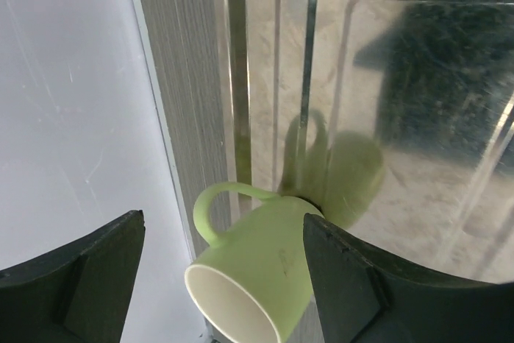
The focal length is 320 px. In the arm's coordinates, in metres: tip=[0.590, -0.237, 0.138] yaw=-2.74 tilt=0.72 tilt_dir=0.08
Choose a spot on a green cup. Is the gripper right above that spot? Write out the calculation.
Green cup: at (248, 276)
Going straight down, the gripper lands at: (325, 130)
Gap right in the picture ≈ 0.007 m (as if seen from straight overhead; perspective puts the point's pixel left of the landing spot)
Gap up in the picture ≈ -0.056 m
Picture right, in the arm's axes = (cos(yaw), sin(yaw)) = (cos(-2.74), sin(-2.74)) = (-0.920, -0.391)
Picture up, in the arm's axes = (-sin(yaw), cos(yaw)) = (0.391, -0.920)
Move = gap right × picture right + gap up × picture up = 0.007 × (-0.920, -0.391) + (-0.056) × (0.391, -0.920) = (-0.028, 0.049) m
New position = tip + move = (0.590, -0.237) + (-0.028, 0.049) = (0.562, -0.188) m
Length of the move = √((-0.028)² + 0.049²) = 0.056 m
Lined up (within 0.02 m)? 0.056 ≥ 0.02, so no
